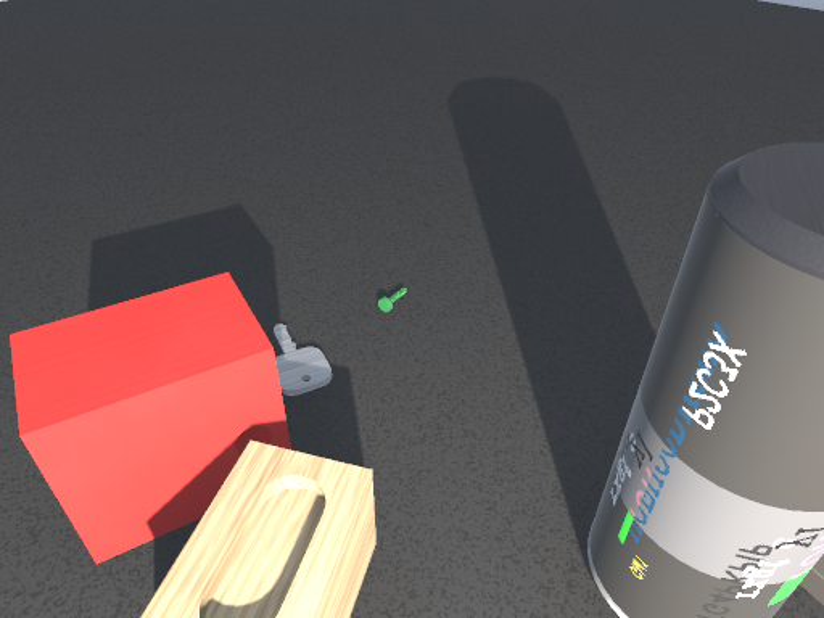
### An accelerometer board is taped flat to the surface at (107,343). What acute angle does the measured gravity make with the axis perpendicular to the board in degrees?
0°.

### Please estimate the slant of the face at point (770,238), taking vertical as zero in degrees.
44°.

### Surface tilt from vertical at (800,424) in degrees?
0°.

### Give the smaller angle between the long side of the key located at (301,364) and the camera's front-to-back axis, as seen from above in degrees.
27°.

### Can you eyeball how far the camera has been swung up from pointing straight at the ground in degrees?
51°.

